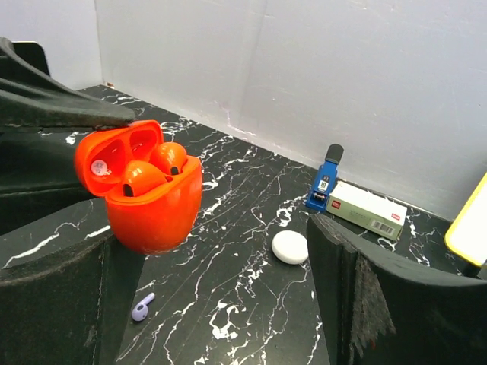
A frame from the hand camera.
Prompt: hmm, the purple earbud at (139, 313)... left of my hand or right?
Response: That's left.

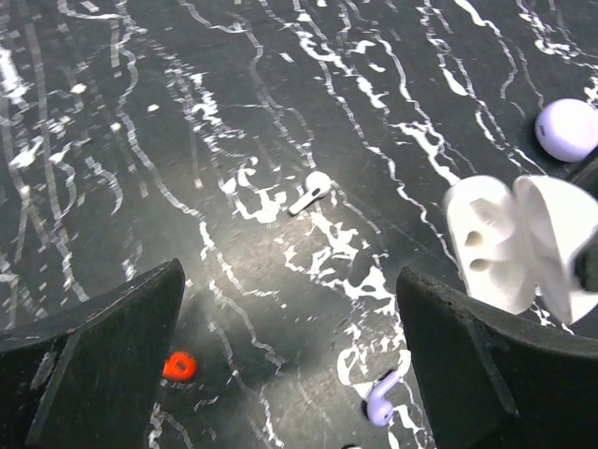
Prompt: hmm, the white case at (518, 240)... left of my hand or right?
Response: That's right.

